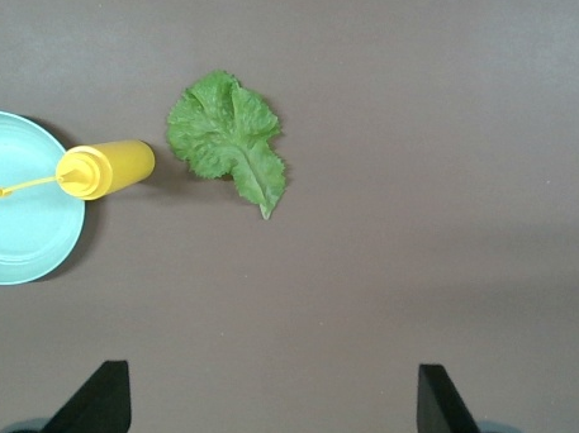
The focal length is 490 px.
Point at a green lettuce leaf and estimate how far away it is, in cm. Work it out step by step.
Position in the image: (222, 124)
Opposite edges: (178, 102), (284, 169)
Size in the image = sqrt((284 - 178)^2 + (169 - 102)^2) = 125 px
Physical size ≈ 14.0 cm
Distance from the camera = focal length * physical size / size in the image = 490 * 14.0 / 125 = 54.9 cm
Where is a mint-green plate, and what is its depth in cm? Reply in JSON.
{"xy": [10, 239], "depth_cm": 57.0}
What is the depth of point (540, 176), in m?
0.564
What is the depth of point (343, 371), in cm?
60.2
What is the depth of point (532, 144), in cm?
55.9
